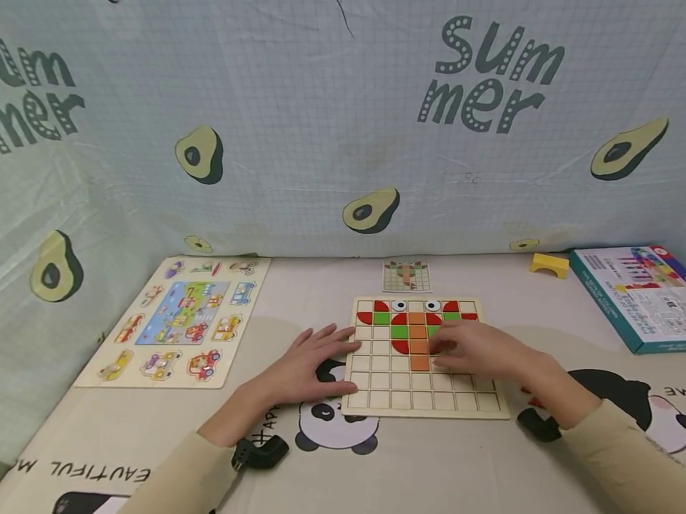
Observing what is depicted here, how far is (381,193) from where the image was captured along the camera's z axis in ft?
1.742

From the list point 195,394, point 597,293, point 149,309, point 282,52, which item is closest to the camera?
point 282,52

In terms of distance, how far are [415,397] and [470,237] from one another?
31.2cm

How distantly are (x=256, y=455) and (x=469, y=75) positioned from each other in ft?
1.840

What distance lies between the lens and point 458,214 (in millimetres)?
548

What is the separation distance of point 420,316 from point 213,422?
332 millimetres

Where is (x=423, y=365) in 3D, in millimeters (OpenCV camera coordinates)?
(118, 177, 493)

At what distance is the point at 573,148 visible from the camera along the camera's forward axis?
0.459 m

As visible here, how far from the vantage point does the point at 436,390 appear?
1.530 feet

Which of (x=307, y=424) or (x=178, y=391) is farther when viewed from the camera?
(x=178, y=391)

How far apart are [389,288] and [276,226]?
23.4 cm

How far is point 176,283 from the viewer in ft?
2.165

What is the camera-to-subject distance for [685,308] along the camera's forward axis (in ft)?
1.608

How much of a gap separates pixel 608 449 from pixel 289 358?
0.377m

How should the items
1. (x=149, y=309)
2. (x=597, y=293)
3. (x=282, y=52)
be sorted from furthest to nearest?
1. (x=149, y=309)
2. (x=597, y=293)
3. (x=282, y=52)

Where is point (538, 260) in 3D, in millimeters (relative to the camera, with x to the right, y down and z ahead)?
(362, 7, 607)

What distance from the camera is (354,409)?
18.10 inches

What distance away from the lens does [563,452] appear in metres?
0.383

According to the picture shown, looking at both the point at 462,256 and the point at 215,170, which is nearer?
the point at 215,170

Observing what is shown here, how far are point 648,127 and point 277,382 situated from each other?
626 millimetres

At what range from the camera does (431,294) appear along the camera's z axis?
0.597 m

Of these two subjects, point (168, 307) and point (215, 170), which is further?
point (168, 307)

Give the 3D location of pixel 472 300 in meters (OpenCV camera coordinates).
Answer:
(0.224, 0.085, 0.574)
